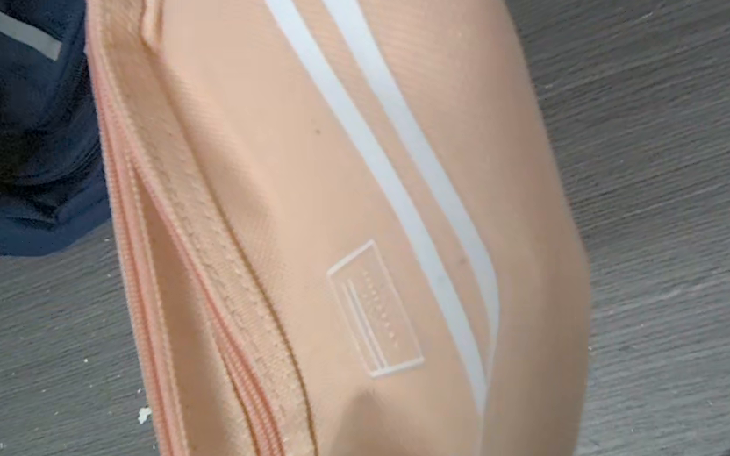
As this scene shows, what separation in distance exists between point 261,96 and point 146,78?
45 mm

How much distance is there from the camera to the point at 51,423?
44.2 cm

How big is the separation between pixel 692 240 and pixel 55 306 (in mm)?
387

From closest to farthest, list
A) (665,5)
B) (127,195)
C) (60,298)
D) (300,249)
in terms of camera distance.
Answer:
(300,249) → (127,195) → (665,5) → (60,298)

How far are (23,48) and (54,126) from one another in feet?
0.135

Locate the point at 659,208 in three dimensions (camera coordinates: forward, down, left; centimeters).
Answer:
(26.0, -0.8, -14.1)

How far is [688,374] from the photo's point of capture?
259mm

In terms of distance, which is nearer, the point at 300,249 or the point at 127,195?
the point at 300,249

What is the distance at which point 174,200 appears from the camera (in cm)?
16.3

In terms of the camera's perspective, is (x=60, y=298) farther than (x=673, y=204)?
Yes

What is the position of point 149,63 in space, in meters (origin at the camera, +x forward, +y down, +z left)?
(0.165, -0.040, 0.053)

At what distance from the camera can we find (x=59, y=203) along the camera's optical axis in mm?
327

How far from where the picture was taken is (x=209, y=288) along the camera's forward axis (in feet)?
0.556

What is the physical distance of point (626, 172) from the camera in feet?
0.874

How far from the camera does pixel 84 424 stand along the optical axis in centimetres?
42.9

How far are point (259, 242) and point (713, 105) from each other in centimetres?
21.3

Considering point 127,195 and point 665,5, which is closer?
point 127,195

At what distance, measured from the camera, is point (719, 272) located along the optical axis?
9.82 inches

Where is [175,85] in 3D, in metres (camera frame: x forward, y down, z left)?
(0.161, -0.035, 0.046)

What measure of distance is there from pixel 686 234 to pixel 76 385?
14.77 inches

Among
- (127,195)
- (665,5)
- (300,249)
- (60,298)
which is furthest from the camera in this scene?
(60,298)

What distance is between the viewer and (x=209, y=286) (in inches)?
6.66

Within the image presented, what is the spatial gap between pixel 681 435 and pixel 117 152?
0.255m
